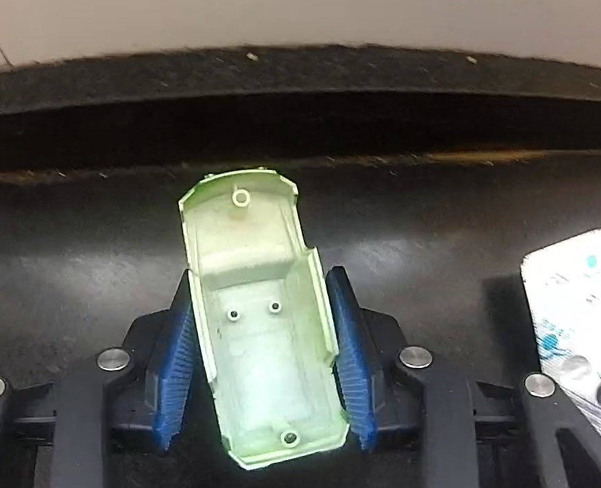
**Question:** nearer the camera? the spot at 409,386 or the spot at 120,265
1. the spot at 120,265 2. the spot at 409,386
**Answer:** 2. the spot at 409,386

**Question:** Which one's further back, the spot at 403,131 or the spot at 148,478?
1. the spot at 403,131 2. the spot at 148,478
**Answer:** 1. the spot at 403,131

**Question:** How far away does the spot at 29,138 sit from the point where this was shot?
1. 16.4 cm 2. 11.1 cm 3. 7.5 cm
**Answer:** 2. 11.1 cm

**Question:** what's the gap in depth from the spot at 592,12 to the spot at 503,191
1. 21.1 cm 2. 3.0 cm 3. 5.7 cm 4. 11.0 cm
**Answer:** 3. 5.7 cm

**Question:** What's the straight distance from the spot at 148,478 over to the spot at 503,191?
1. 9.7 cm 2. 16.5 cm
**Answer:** 2. 16.5 cm

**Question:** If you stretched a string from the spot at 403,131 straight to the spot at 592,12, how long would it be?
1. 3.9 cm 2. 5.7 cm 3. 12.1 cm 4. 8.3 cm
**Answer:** 4. 8.3 cm

